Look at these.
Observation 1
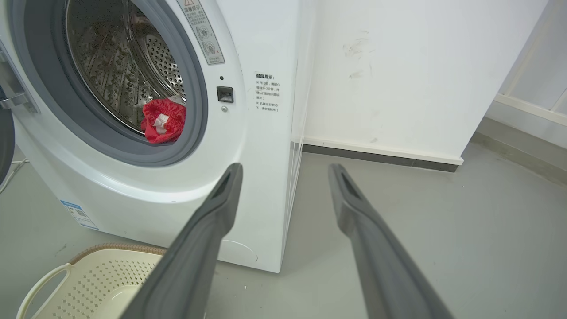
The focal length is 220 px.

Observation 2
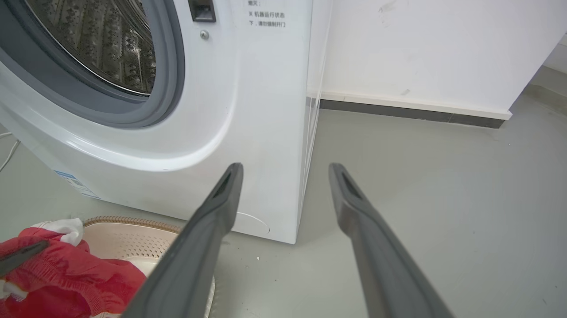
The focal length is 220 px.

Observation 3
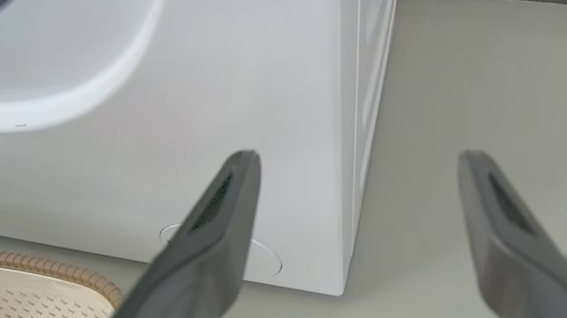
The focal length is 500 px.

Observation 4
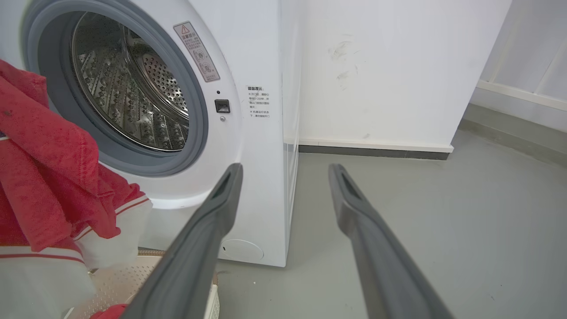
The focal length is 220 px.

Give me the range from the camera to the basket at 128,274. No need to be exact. 0.52 metres.
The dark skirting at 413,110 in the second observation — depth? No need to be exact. 0.81 metres.
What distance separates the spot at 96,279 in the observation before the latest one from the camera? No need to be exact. 0.40 metres.
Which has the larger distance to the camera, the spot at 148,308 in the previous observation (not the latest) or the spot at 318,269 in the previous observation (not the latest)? The spot at 318,269 in the previous observation (not the latest).
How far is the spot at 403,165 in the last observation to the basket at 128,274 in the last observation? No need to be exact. 1.05 metres.
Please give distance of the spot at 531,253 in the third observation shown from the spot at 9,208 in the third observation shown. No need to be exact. 0.53 metres.
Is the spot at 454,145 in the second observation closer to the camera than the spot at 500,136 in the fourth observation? Yes.
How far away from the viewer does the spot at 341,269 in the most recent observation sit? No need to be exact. 0.61 metres.
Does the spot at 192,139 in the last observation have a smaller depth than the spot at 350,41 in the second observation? Yes.
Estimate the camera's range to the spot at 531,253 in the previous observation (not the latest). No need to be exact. 0.08 metres.
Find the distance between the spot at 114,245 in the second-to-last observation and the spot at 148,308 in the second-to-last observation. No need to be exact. 0.48 metres.
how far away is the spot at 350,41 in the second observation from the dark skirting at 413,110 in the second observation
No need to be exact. 0.35 metres.
